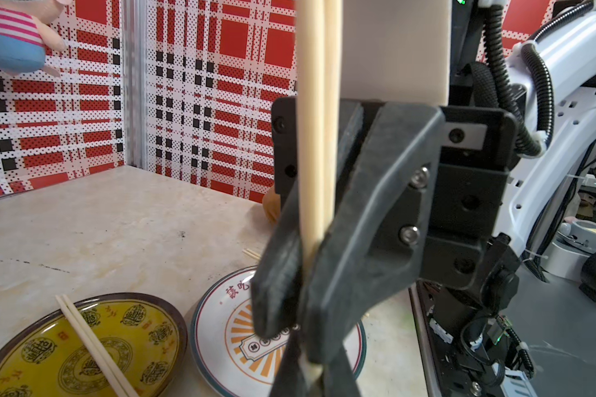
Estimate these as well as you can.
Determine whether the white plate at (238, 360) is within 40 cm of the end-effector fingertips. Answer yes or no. Yes
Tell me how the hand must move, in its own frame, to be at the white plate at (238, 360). 7.6 cm to the left, 19.0 cm down and 11.8 cm forward
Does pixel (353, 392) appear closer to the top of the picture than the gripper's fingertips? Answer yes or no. No
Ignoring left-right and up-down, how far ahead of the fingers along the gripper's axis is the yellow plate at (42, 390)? About 7.2 cm
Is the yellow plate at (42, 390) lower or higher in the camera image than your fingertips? Lower
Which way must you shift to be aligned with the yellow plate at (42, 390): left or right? Left
